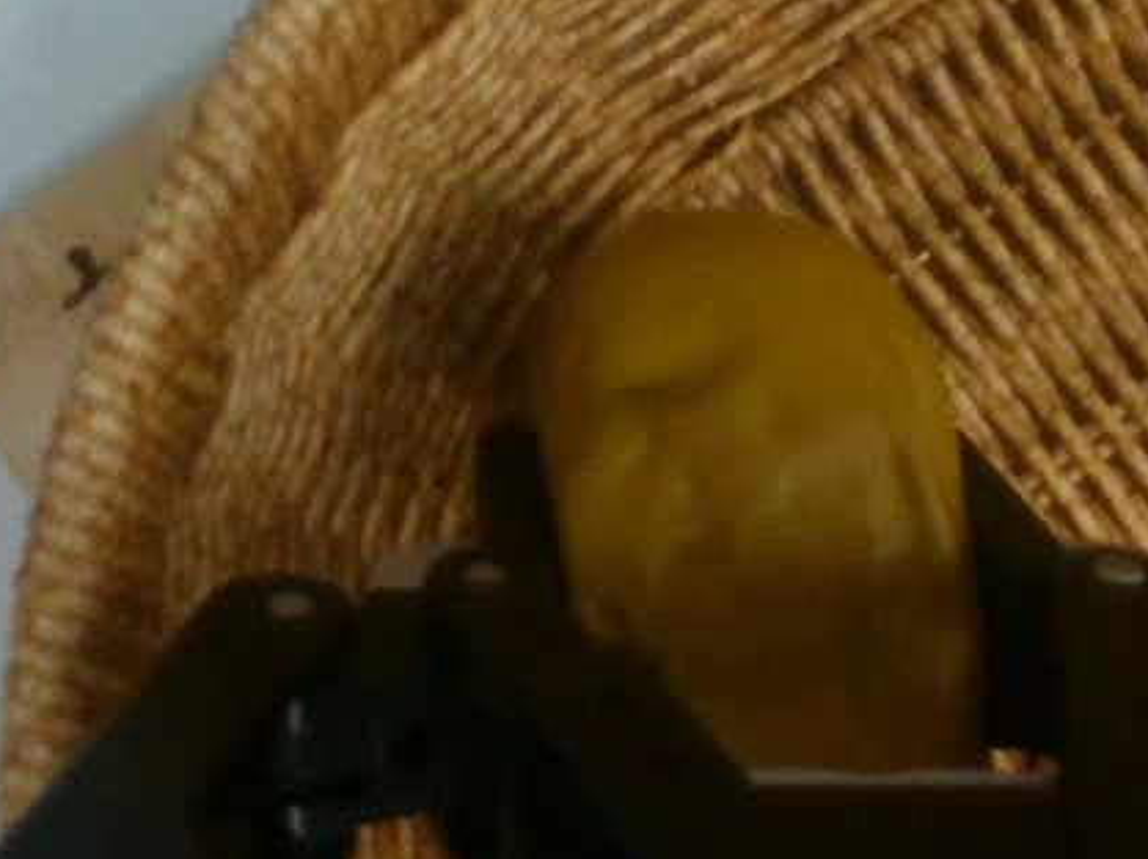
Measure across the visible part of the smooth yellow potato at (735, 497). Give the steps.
Physical size ≈ 3.8 cm
Edge pixels: (556, 513), (959, 478)
Apparent size = √((959 − 556)² + (513 − 478)²) = 405 px
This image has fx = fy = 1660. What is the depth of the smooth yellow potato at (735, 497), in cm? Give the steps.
Distance from the camera = focal length × physical size / apparent size = 1660 × 3.8 / 405 = 15.6 cm
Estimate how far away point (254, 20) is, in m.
0.163
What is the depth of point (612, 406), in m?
0.159
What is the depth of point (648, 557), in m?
0.152
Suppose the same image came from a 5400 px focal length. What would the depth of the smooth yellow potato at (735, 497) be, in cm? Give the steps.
Distance from the camera = focal length × physical size / apparent size = 5400 × 3.8 / 405 = 50.7 cm
